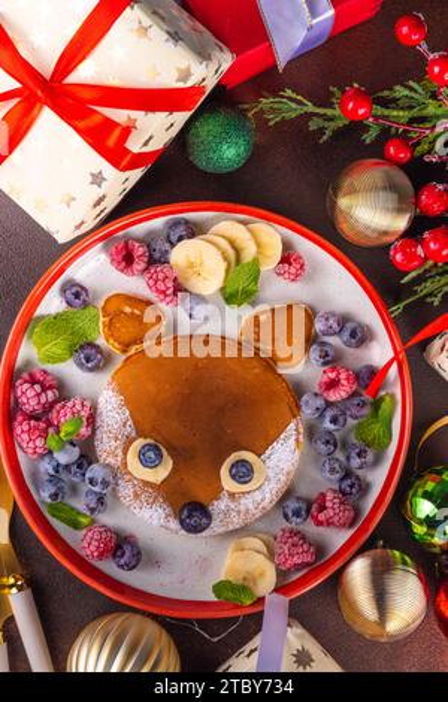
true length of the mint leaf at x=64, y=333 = 0.040 m
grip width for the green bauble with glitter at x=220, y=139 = 0.038 m
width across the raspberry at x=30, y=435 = 0.019 m
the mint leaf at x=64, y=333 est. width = 0.022 m
